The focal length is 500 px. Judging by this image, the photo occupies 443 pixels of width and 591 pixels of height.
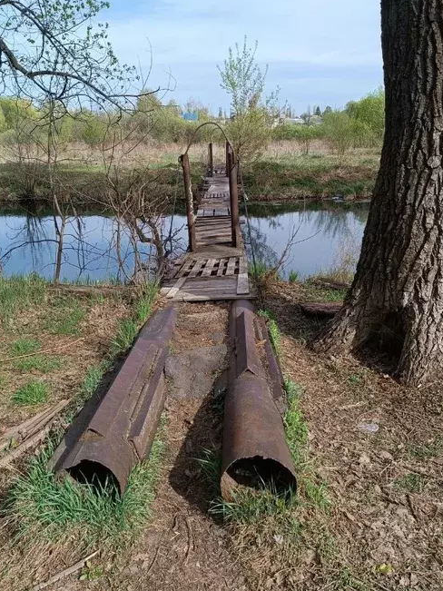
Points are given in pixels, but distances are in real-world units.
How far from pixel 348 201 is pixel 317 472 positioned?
18.0 meters

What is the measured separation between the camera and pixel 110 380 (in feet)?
11.6

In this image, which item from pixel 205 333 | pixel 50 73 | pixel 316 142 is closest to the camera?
pixel 205 333

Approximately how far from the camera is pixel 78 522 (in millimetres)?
2251

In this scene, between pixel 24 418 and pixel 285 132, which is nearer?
pixel 24 418

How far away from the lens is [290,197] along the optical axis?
20.1 meters

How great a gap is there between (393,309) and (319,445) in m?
1.17

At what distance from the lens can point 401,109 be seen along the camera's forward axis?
124 inches

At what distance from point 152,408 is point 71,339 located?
176 cm

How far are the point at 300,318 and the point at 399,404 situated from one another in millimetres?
1634

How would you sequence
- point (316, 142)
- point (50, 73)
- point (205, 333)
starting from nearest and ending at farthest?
point (205, 333)
point (50, 73)
point (316, 142)

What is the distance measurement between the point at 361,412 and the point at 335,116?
27756 millimetres

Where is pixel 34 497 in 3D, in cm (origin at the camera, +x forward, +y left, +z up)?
(232, 85, -92)

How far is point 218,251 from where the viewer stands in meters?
8.22

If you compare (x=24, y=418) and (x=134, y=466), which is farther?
(x=24, y=418)

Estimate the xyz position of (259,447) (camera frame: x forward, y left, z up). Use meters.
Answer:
(2.27, -0.17, -0.68)

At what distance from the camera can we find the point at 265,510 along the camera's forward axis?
2264 mm

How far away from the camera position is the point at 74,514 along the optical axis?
2256 millimetres

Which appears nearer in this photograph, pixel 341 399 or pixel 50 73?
pixel 341 399

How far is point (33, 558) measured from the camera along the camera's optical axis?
2.14 meters

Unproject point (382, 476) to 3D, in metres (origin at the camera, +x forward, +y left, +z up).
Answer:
(2.59, -0.82, -0.92)

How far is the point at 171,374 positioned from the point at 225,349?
529 mm

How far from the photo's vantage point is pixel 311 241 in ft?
45.7
